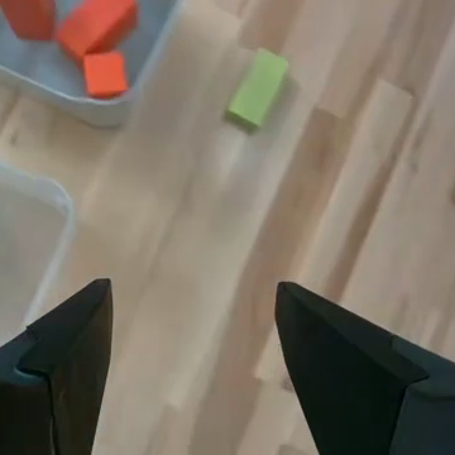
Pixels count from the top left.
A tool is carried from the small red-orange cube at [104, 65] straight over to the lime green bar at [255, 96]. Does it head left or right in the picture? right
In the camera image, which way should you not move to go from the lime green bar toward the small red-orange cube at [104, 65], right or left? right
